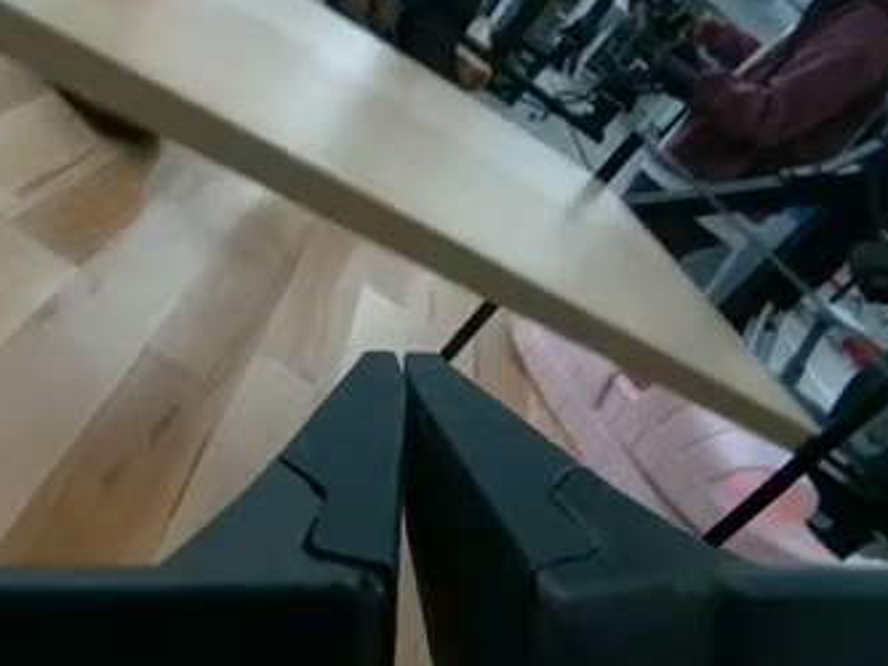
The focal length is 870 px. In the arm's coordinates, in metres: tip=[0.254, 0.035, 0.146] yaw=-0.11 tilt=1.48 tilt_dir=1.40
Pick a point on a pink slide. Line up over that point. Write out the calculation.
Pink slide: at (665, 451)
Spot straight below the gripper: below the image
Gap right in the image ≈ 0.292 m
Gap up in the image ≈ 0.306 m
Image right, in the arm's axes = (cos(yaw), sin(yaw)) = (cos(-0.11), sin(-0.11)) = (0.994, -0.110)
Image up, in the arm's axes = (-sin(yaw), cos(yaw)) = (0.110, 0.994)
Move = gap right · image right + gap up · image up = 0.292 · (0.994, -0.110) + 0.306 · (0.110, 0.994) = (0.324, 0.272) m
Target = tip + move = (0.254, 0.035) + (0.324, 0.272) = (0.578, 0.307) m
Distance to move = √(0.324² + 0.272²) = 0.423 m
Lined up before moving (within 0.02 m)? 0.423 ≥ 0.02, so no
